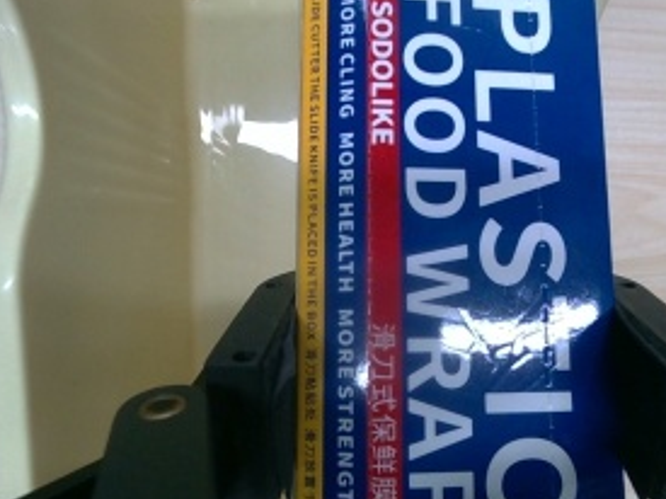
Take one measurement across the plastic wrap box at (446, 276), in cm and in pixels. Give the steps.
True size ≈ 4.9 cm
Edges: (323, 276), (611, 276)
Size in the image = 611 − 323 = 288 px
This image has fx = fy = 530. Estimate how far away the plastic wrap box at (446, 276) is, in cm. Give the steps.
Depth = focal length × true size / size in the image = 530 × 4.9 / 288 = 9.0 cm
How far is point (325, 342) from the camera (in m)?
0.084
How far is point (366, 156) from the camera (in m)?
0.089
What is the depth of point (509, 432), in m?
0.083
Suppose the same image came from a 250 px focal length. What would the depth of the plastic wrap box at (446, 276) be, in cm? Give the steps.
Depth = focal length × true size / size in the image = 250 × 4.9 / 288 = 4.3 cm
